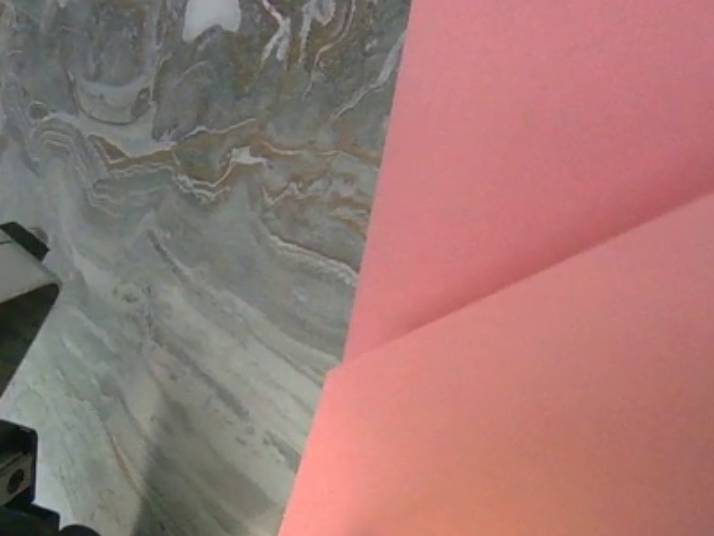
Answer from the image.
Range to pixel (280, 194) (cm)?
Approx. 13.4 centimeters

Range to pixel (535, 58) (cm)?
Approx. 8.3 centimeters

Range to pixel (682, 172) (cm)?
Approx. 7.4 centimeters

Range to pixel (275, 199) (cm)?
Approx. 13.5 centimeters

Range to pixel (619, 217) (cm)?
Approx. 7.7 centimeters

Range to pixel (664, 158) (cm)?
Approx. 7.5 centimeters

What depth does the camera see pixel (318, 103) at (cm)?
Approx. 12.7 centimeters

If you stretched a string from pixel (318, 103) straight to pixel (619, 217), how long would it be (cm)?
Approx. 6.6 centimeters

